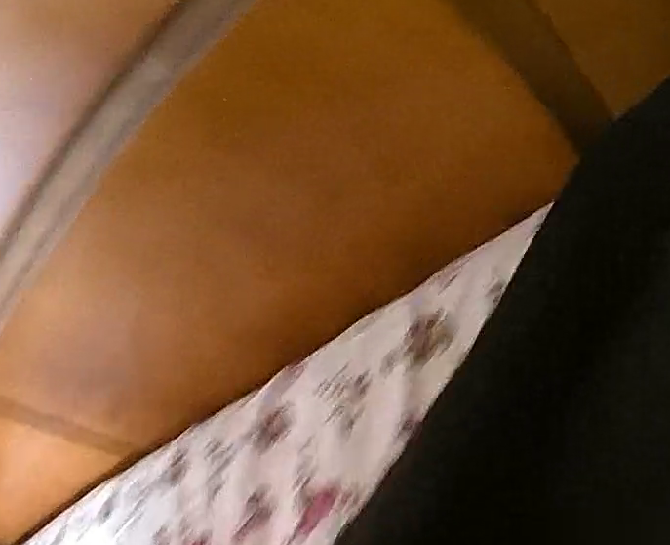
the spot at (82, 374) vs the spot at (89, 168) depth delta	12 cm
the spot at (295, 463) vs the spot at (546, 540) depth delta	13 cm
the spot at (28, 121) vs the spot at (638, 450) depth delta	8 cm
